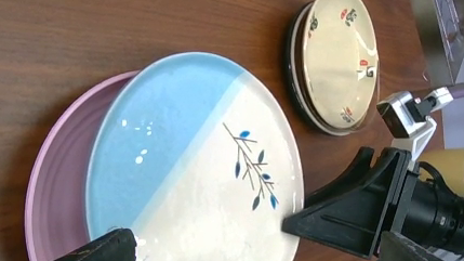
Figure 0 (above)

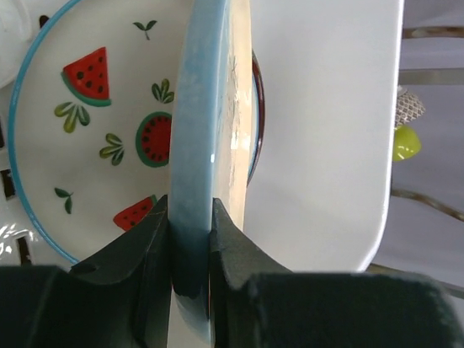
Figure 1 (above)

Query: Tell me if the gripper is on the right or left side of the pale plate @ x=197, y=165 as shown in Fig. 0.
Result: right
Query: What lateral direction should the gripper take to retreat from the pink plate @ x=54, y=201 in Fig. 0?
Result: right
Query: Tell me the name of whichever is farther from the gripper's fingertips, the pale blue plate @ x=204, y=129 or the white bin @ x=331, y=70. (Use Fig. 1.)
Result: white bin
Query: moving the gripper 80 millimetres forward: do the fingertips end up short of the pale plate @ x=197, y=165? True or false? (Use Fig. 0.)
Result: True.
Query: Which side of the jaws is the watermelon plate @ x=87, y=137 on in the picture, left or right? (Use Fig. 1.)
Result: left
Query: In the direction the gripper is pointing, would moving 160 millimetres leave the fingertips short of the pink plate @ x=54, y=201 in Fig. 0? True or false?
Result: False.
